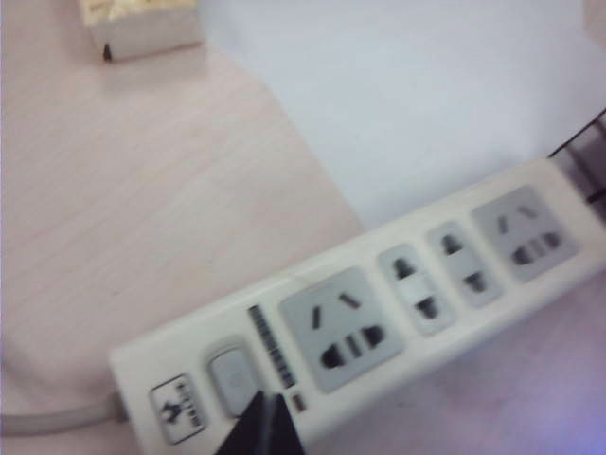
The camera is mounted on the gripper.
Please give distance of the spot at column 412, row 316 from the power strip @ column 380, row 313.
Approximately 0.012 metres
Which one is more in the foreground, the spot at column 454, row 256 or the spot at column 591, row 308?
The spot at column 454, row 256
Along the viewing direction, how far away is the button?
Approximately 0.138 metres
